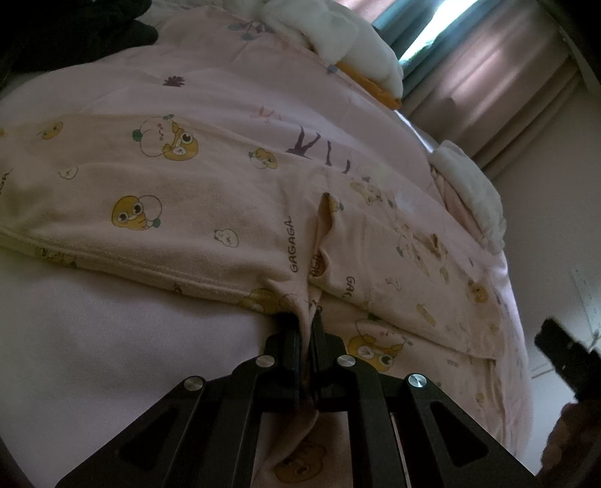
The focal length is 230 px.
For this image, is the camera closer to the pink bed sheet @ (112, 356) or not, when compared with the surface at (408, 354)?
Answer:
Yes
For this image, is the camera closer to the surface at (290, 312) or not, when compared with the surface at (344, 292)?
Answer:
Yes
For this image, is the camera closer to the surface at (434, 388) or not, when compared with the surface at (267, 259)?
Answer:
Yes
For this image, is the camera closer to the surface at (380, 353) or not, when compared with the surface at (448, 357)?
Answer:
Yes
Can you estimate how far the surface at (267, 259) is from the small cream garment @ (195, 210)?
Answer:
0.043 m
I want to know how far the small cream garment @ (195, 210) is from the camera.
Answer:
0.105 m
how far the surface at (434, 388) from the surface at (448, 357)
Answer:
0.127 m
